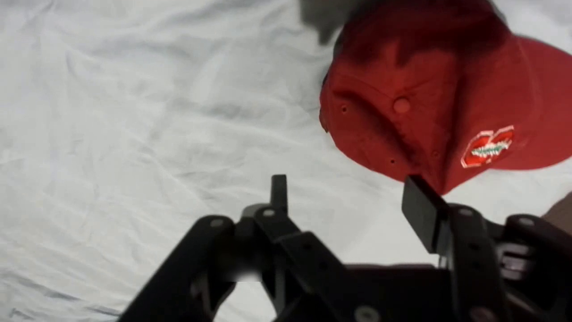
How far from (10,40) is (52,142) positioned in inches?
5.45

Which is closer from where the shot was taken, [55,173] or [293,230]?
[293,230]

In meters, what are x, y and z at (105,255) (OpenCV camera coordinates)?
(-0.341, 0.174, 0.611)

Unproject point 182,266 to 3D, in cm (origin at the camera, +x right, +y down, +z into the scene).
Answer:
(-3.0, 3.0, 9.4)

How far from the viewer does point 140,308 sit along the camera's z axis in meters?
0.08

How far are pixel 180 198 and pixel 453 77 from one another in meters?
0.39

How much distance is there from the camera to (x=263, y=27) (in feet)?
1.05

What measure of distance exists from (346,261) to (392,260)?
0.231 ft

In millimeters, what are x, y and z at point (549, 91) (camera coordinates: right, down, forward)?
(231, -63, 290)

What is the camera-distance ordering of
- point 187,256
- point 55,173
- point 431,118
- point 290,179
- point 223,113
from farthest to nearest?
point 55,173
point 290,179
point 223,113
point 431,118
point 187,256

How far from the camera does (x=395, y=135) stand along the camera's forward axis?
0.29 m

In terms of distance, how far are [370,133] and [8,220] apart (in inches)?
25.68

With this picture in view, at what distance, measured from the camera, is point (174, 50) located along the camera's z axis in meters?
0.35

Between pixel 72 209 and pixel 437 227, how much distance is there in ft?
1.90

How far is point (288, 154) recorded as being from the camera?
402 millimetres

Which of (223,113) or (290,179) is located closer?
(223,113)

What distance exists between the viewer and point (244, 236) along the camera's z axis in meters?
0.12

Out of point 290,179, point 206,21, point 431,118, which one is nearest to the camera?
point 431,118

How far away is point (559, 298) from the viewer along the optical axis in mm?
105

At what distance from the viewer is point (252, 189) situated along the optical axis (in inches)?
17.66

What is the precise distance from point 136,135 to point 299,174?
0.705ft

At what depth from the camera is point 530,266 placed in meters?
0.11
